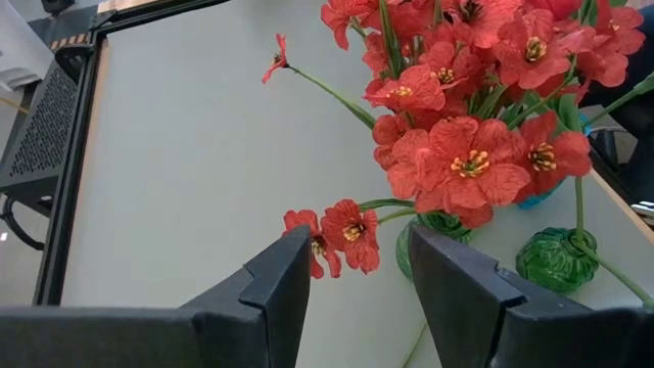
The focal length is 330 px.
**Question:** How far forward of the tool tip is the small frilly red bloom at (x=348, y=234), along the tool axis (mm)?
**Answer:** 27 mm.

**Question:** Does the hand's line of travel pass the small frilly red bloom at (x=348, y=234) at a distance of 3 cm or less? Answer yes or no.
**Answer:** Yes.

